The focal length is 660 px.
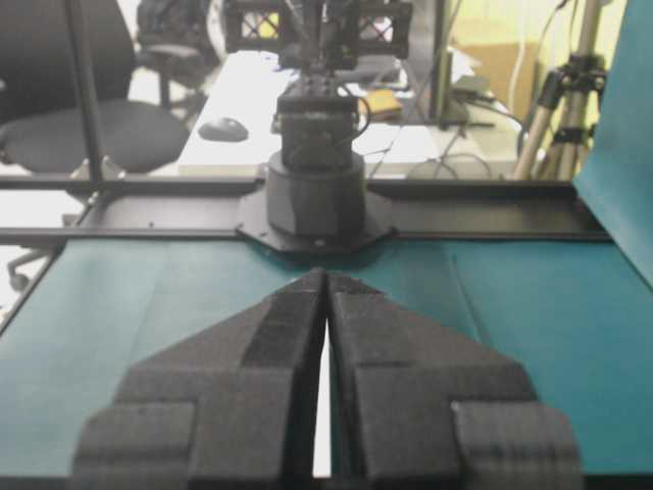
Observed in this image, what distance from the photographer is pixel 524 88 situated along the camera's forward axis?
8.514ft

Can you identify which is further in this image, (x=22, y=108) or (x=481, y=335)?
(x=22, y=108)

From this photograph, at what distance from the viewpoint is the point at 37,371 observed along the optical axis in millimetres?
561

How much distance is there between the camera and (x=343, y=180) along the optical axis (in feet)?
2.234

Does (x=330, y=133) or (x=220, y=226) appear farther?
(x=220, y=226)

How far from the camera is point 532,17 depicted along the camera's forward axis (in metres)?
2.463

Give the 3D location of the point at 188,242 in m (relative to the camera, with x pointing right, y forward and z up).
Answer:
(-0.154, 0.764, 0.014)

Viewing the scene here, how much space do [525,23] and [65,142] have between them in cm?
176.9

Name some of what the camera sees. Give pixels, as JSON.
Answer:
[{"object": "rail", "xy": [322, 407]}]

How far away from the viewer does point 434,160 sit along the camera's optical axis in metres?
1.146

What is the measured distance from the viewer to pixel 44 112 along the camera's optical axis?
1691mm

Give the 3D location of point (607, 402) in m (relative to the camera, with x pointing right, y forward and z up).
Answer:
(0.234, 0.543, -0.121)

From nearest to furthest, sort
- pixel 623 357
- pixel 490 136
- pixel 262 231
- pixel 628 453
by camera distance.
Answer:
pixel 628 453
pixel 623 357
pixel 262 231
pixel 490 136

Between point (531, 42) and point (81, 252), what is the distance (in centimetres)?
220.2

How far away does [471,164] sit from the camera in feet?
3.925

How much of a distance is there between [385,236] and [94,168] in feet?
1.349

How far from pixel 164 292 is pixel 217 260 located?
0.079 m

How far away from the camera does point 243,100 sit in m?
1.398
